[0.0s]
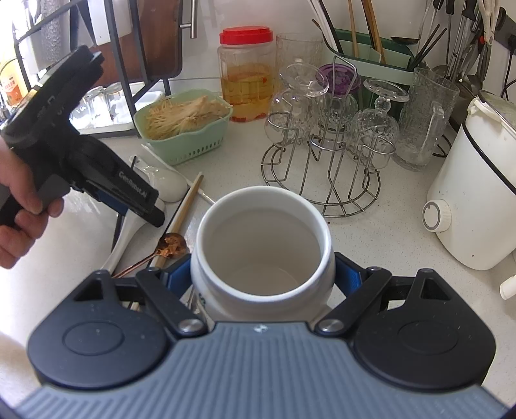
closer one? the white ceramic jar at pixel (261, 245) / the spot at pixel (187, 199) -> The white ceramic jar at pixel (261, 245) is closest.
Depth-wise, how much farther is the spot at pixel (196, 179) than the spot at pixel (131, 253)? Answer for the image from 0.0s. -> Looks like 2.6 inches.
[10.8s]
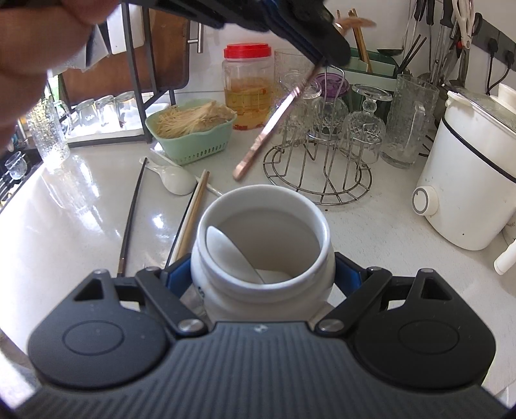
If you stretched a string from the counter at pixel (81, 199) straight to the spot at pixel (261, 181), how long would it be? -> Estimated: 12.0 inches.
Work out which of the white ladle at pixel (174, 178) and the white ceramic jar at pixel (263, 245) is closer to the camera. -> It's the white ceramic jar.
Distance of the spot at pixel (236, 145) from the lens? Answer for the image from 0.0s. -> 14.8 inches.
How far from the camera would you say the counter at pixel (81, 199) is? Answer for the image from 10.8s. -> Roughly 12.4 inches.
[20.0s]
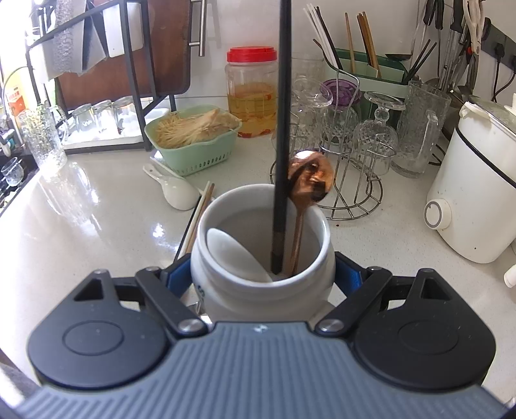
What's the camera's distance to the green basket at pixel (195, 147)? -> Somewhere near 12.2 inches.
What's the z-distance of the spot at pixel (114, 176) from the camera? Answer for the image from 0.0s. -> About 6.0 inches.
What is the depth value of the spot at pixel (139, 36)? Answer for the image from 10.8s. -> I'd say 13.2 inches.
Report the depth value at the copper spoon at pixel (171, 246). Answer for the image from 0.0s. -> It's roughly 9.4 inches from the lens.
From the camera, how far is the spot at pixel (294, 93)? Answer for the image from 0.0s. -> About 10.7 inches.
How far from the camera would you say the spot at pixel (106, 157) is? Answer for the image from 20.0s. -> It's 16.0 inches away.
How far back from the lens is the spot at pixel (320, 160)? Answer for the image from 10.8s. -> The camera is 15.0 inches from the spot at pixel (320, 160).
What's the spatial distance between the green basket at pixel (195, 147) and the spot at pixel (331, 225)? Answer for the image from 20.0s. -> Straight line: 8.1 inches.
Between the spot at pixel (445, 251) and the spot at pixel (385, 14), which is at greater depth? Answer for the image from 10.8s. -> The spot at pixel (385, 14) is farther.
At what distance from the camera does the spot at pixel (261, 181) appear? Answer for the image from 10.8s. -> Close to 13.6 inches.
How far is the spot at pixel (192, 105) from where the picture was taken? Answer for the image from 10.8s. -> 16.8 inches from the camera.
